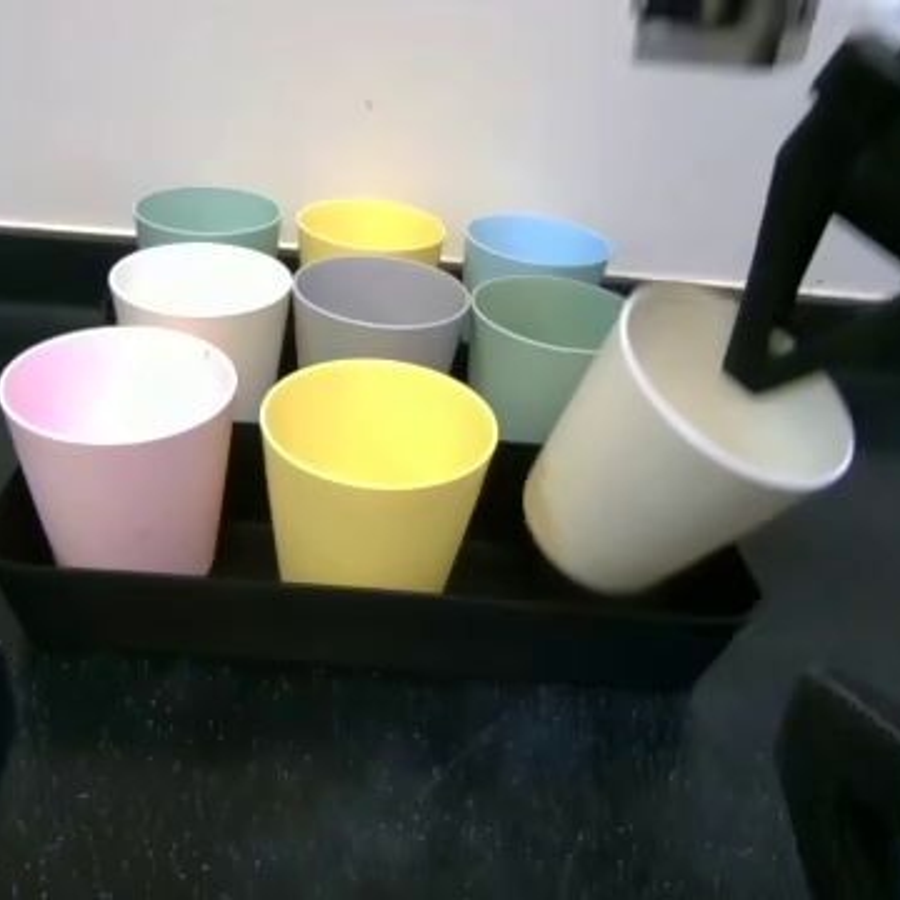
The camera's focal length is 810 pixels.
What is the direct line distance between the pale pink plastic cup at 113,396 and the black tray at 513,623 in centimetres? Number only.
16.2
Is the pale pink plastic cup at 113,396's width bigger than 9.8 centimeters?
no
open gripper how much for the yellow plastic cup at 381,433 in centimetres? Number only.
6.5
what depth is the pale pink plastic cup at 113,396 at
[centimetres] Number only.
29.5
